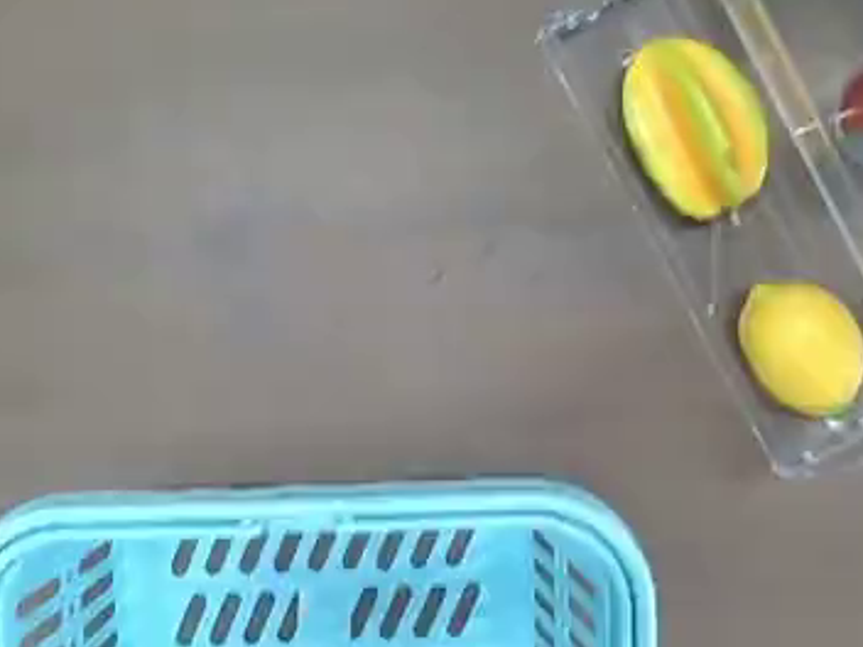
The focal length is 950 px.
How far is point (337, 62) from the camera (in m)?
0.562
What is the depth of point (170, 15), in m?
0.557
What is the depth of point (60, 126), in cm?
56.5
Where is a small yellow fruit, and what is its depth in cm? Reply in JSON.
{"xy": [805, 349], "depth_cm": 52.6}
